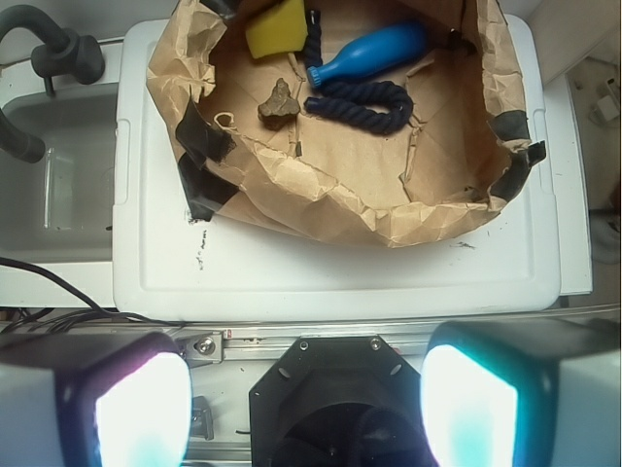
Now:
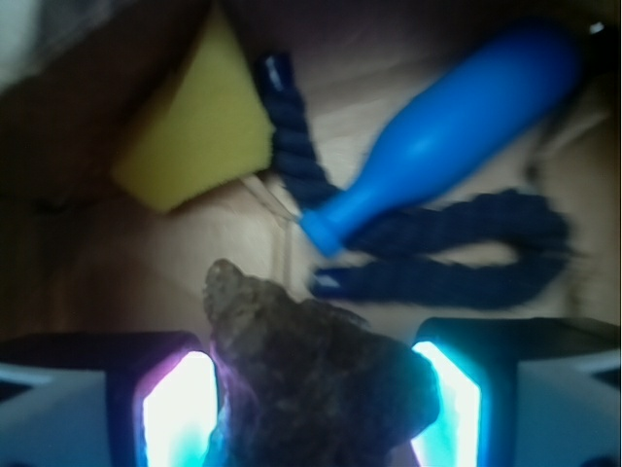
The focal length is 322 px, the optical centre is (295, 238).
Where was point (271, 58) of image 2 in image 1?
[313, 11]
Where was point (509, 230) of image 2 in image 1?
[384, 95]
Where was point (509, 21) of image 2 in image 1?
[405, 20]
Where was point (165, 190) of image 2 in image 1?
[260, 47]
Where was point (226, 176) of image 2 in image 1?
[284, 49]
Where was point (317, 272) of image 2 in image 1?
[308, 98]
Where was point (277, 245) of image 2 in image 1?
[295, 87]
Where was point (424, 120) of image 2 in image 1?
[360, 44]
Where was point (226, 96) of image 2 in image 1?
[295, 17]
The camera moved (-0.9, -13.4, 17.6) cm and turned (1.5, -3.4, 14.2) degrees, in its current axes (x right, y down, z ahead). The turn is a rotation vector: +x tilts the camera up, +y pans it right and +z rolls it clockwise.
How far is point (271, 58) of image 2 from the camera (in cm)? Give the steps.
Match in image 1: (313, 11)
Lens distortion: too large to triangulate
Depth by eye ≈ 11.1 cm
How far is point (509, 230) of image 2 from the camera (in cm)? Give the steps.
Match in image 1: (384, 95)
Lens distortion: too large to triangulate
Depth by eye ≈ 10.6 cm
